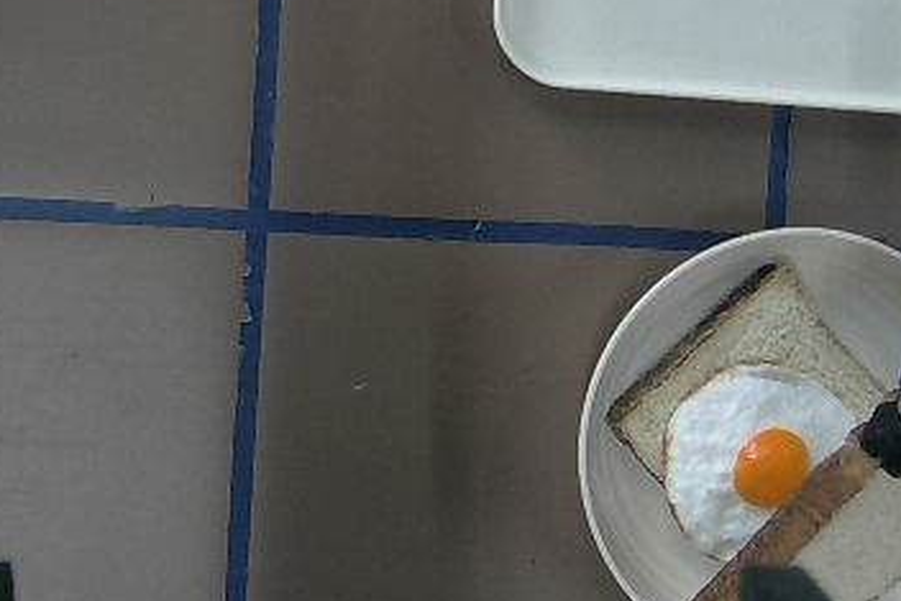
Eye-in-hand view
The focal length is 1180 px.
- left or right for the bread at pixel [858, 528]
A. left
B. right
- B. right
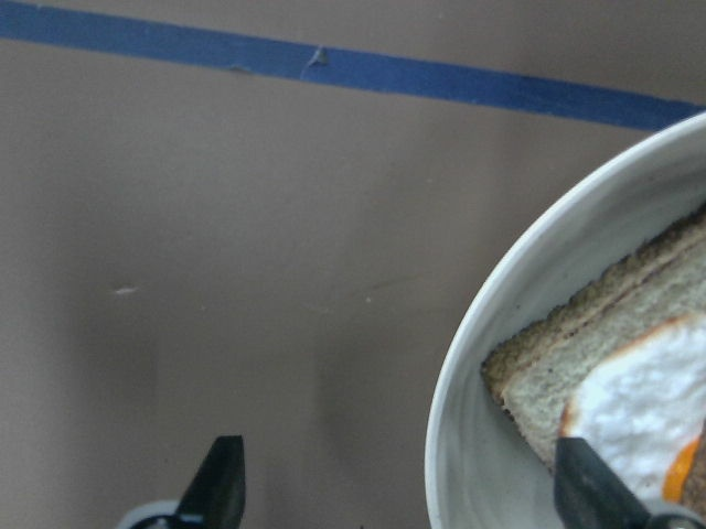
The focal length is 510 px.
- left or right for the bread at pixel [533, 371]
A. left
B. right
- B. right
